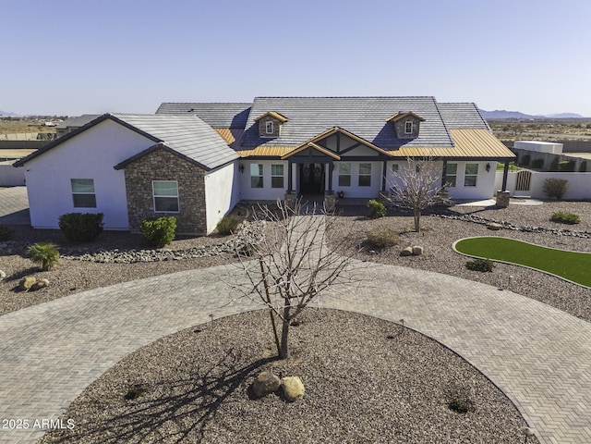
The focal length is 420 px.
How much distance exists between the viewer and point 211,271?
51.1 feet

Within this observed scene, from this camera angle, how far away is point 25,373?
30.7 ft

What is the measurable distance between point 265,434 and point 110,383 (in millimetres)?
3705

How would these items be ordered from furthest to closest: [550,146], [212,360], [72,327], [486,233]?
[550,146] > [486,233] > [72,327] > [212,360]

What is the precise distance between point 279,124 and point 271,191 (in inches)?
189

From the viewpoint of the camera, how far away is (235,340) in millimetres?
10422

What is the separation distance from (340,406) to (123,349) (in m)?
5.55

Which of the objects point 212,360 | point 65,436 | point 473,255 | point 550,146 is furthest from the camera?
point 550,146

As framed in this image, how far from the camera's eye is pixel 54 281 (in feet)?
47.0

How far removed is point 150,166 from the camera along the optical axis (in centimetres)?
1905

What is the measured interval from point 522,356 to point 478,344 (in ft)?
3.17

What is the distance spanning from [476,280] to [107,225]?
16.5 metres

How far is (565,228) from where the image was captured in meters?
21.2

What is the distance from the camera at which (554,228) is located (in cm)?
2097

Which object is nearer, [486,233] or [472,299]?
[472,299]

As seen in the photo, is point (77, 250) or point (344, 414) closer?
point (344, 414)

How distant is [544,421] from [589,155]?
48145 mm

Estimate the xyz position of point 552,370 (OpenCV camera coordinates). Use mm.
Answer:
(5835, 3363, 9500)

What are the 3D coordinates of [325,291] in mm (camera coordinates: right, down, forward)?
(957, 2223, 13352)

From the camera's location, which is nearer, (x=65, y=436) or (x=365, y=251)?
(x=65, y=436)

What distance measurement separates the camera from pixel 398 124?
27766mm

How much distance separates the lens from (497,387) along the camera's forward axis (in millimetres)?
8812

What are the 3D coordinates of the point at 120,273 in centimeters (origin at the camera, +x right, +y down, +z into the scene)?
(-641, 188, 1534)
